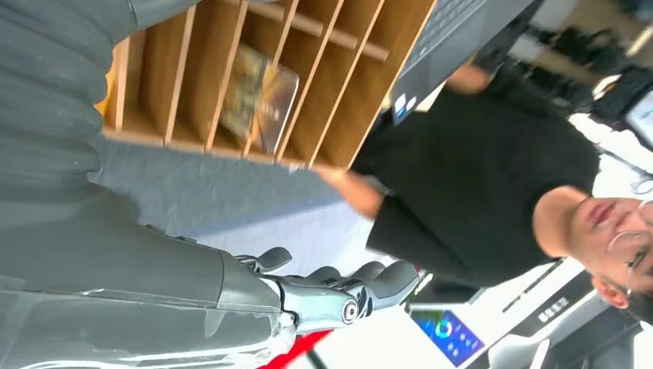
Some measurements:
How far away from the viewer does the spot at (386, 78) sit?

That's 22.0 cm.

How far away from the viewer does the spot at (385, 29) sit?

That's 21.6 cm.

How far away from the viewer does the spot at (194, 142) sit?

That's 21.0 cm.

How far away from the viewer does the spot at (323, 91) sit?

That's 22.6 cm.

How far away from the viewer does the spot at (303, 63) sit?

That's 20.6 cm.

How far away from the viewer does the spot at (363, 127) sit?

That's 23.8 cm.

